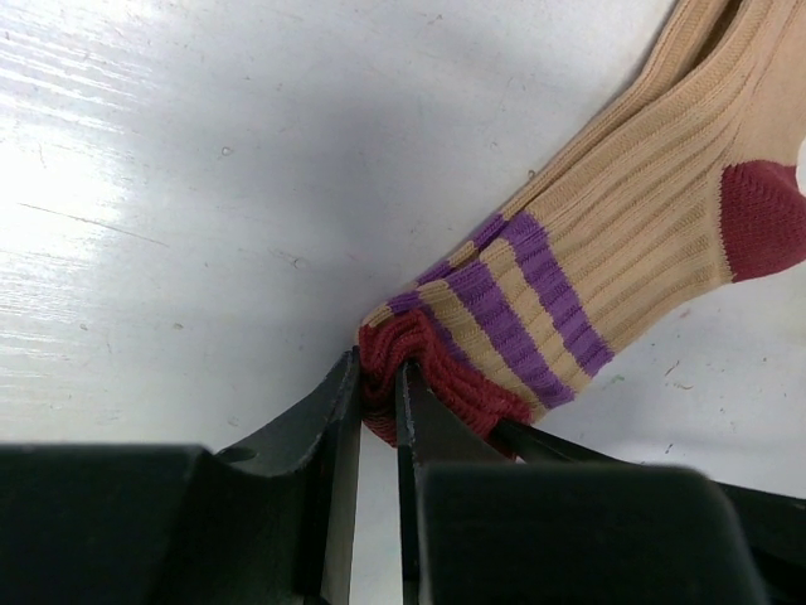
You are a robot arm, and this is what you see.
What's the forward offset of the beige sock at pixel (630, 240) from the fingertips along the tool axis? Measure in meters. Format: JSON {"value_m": 0.046}
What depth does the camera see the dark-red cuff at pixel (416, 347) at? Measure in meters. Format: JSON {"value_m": 0.148}
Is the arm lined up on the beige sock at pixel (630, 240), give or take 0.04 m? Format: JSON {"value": false}
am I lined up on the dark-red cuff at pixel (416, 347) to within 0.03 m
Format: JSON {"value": true}
